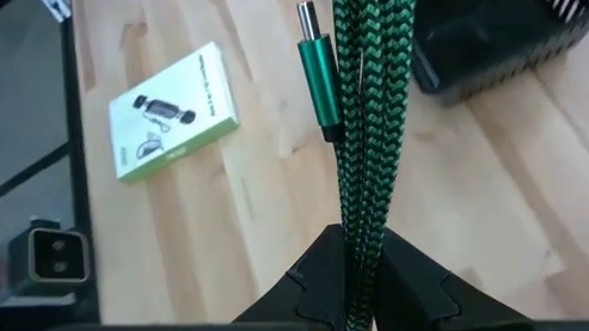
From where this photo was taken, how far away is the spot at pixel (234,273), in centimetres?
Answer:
About 28.0 cm.
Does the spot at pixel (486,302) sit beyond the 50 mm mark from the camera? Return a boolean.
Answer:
True
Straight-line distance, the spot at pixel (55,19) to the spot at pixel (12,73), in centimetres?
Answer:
About 215.4 cm.
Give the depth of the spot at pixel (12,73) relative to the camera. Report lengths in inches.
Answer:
About 88.0 in.
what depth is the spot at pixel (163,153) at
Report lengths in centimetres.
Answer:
About 32.6 cm.
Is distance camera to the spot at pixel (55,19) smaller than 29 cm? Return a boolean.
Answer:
False
